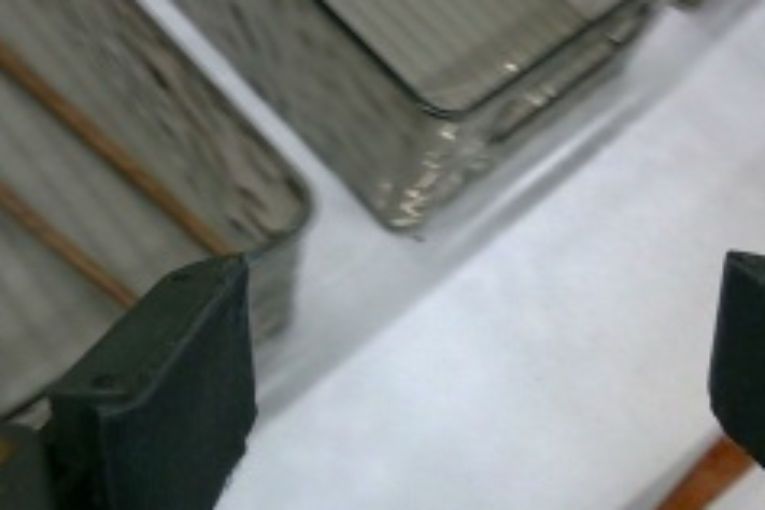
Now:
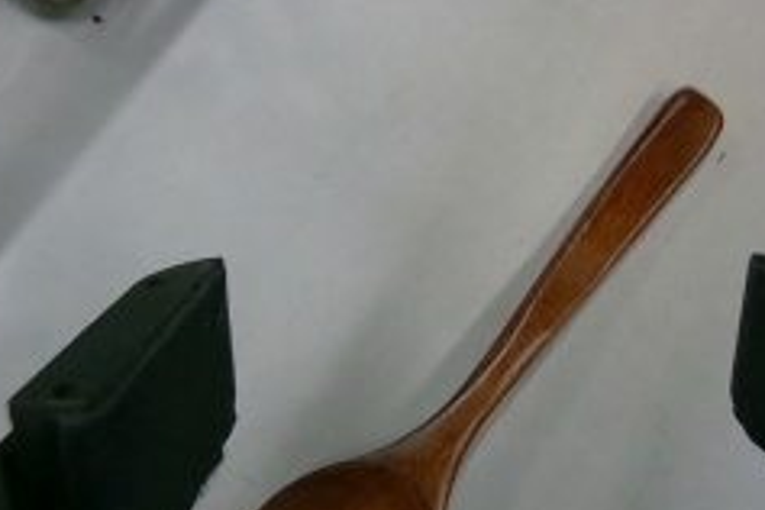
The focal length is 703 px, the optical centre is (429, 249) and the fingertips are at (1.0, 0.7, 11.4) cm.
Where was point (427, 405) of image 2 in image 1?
out of view
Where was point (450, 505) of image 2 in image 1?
out of view
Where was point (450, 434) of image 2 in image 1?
out of view
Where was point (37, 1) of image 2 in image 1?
[392, 221]
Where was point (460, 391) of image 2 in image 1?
out of view
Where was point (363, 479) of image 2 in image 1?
out of view
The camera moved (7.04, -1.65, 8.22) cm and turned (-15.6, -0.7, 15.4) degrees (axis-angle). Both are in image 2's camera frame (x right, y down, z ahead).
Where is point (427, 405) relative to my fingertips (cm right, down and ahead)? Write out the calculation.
Match in image 1: out of view, so can't triangulate
Depth by eye ≈ 16.0 cm
Right of the camera = (x - centre x) × depth / focal length = (427 - 429) × 16.0 / 703 = 0.0 cm
Down from the camera = (y - centre y) × depth / focal length = (405 - 249) × 16.0 / 703 = 3.6 cm
Offset = (right, down, depth) - fingertips = (0.0, 3.6, 16.0) - (1.0, 0.7, 11.4) = (-1.0, 2.9, 4.6) cm
Between the fingers? no
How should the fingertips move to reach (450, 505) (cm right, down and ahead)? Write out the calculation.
Match in image 1: out of view, so can't triangulate
Depth by eye ≈ 15.6 cm
Right of the camera = (x - centre x) × depth / focal length = (450 - 429) × 15.6 / 703 = 0.5 cm
Down from the camera = (y - centre y) × depth / focal length = (505 - 249) × 15.6 / 703 = 5.7 cm
Offset = (right, down, depth) - fingertips = (0.5, 5.7, 15.6) - (1.0, 0.7, 11.4) = (-0.5, 5.0, 4.2) cm
Between the fingers? no
